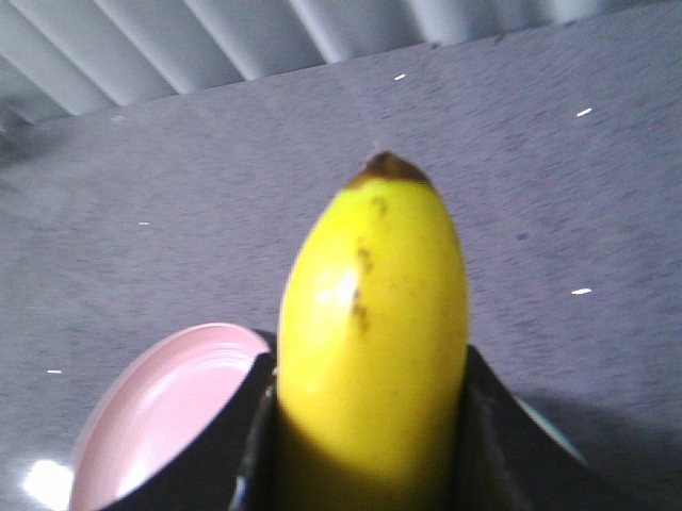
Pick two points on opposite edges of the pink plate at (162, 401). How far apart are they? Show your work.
True size ~ 17.7 cm
Opposite edges: (71, 492), (237, 326)
Size in pixels = sqrt((237 - 71)**2 + (492 - 326)**2) = 235 px
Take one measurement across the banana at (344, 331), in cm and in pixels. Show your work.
True size ~ 3.3 cm
Opposite edges: (278, 330), (466, 333)
Size in pixels = sqrt((466 - 278)**2 + (333 - 330)**2) = 188 px
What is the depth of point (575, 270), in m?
0.342
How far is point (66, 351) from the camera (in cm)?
56.2
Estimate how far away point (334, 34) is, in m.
0.618
